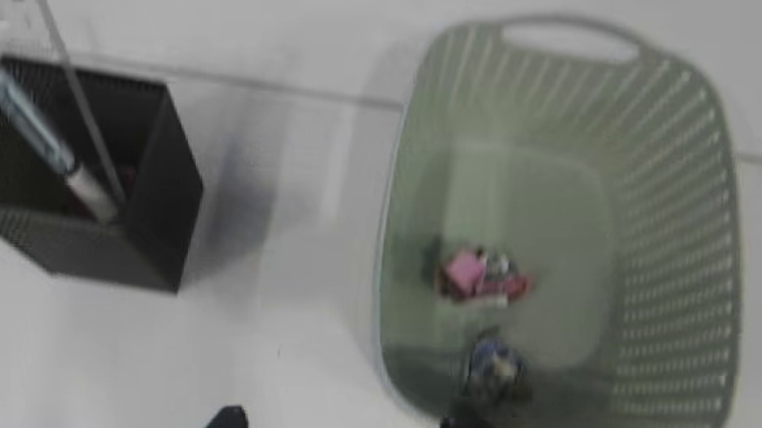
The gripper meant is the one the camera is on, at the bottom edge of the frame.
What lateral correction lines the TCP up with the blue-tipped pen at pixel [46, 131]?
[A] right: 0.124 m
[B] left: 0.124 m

[B]

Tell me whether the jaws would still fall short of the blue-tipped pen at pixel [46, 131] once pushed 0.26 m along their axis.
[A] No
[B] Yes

[A]

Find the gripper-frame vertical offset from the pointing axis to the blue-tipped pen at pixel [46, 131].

up: 0.020 m

